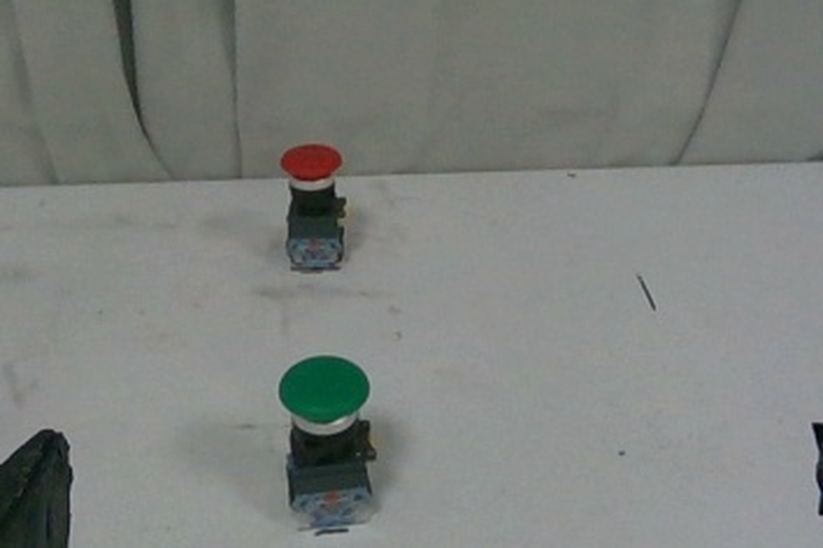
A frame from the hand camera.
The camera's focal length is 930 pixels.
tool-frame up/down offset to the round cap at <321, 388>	Down: 18.4 cm
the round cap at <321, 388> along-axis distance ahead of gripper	22.7 cm
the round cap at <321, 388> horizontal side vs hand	Left
